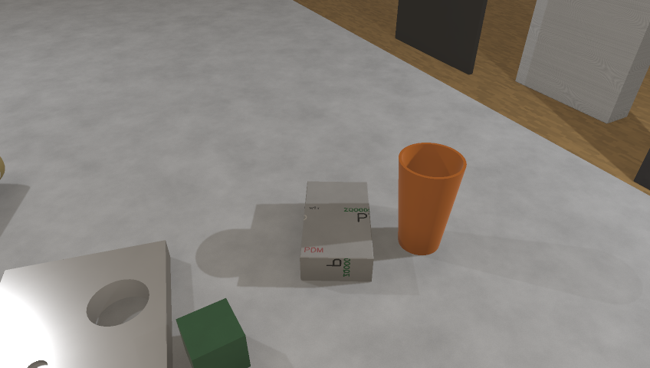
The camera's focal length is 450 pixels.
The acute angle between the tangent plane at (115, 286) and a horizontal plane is 89 deg.
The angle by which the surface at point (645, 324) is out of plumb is 90 deg.
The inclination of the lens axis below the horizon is 36 deg.
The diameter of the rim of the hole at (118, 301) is 0.05 meters.
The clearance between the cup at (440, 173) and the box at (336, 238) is 0.03 meters.
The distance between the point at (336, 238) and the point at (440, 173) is 0.13 meters.
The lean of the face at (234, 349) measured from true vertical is 0 deg.
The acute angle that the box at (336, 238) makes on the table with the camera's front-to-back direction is 1 deg.
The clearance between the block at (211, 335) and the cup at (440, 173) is 0.20 meters.
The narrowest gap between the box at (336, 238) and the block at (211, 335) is 0.09 meters.
